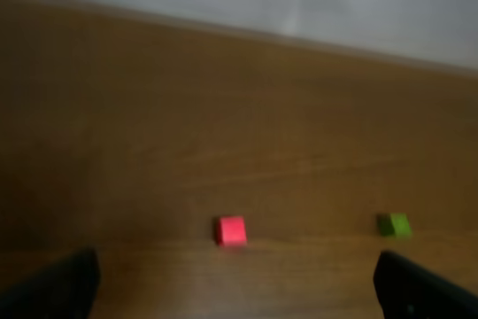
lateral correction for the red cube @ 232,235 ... Left.
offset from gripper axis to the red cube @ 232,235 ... 0.01 meters left, then 0.15 meters down.
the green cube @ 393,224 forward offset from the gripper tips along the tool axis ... 0.24 meters.
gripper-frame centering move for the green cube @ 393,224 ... 0.20 meters right, then 0.17 meters down.
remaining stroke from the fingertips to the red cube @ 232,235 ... 0.18 meters.
